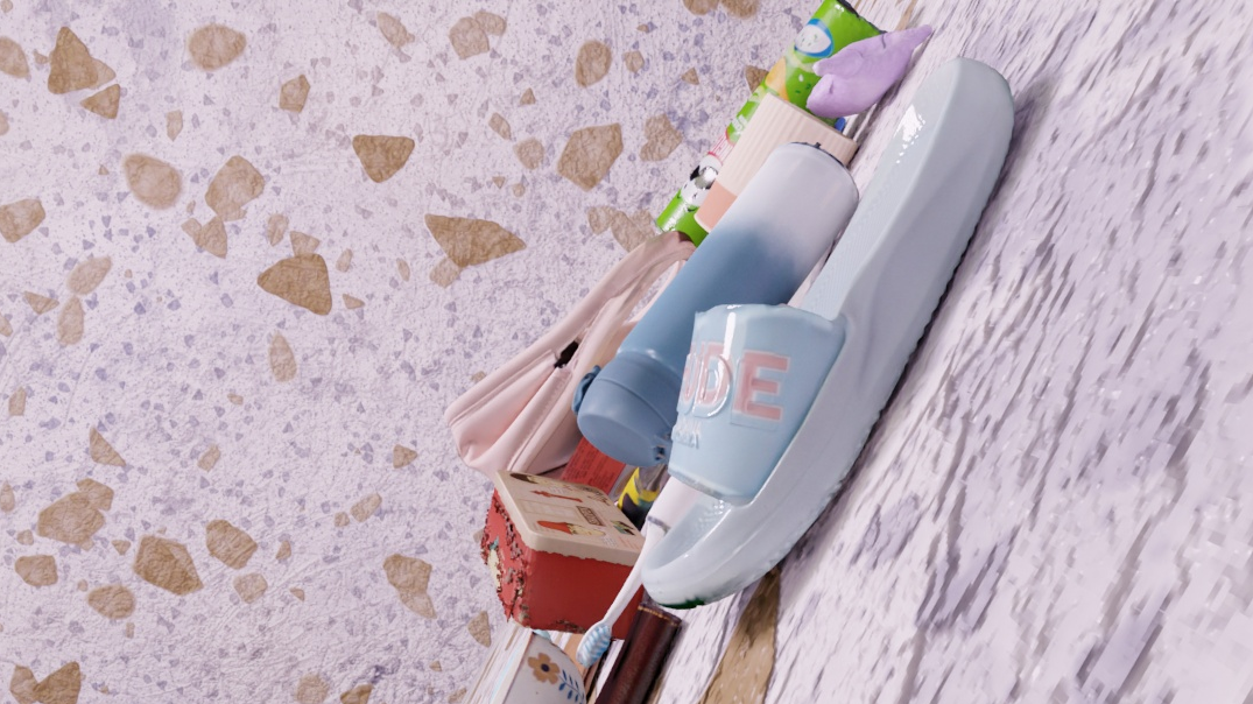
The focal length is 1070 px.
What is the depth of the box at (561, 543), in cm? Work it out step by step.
Edge pixels: (561, 480), (561, 632)
True span across the line of sight ≈ 10.3 cm
Span in pixels = 632 - 480 = 152 px
Depth = focal length * true span / span in pixels = 1070 * 10.3 / 152 = 72.5 cm
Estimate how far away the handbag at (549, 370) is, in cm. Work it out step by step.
Edge pixels: (456, 449), (694, 247)
True span across the line of sight ≈ 24.8 cm
Span in pixels = sqrt((694 - 456)^2 + (449 - 247)^2) = 312 px
Depth = focal length * true span / span in pixels = 1070 * 24.8 / 312 = 85.1 cm
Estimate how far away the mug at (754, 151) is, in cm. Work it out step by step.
Edge pixels: (790, 103), (708, 231)
True span across the line of sight ≈ 11.5 cm
Span in pixels = sqrt((790 - 708)^2 + (231 - 103)^2) = 152 px
Depth = focal length * true span / span in pixels = 1070 * 11.5 / 152 = 81.0 cm
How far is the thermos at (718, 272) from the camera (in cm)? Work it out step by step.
Edge pixels: (829, 153), (597, 450)
True span across the line of sight ≈ 21.8 cm
Span in pixels = sqrt((829 - 597)^2 + (450 - 153)^2) = 377 px
Depth = focal length * true span / span in pixels = 1070 * 21.8 / 377 = 61.9 cm
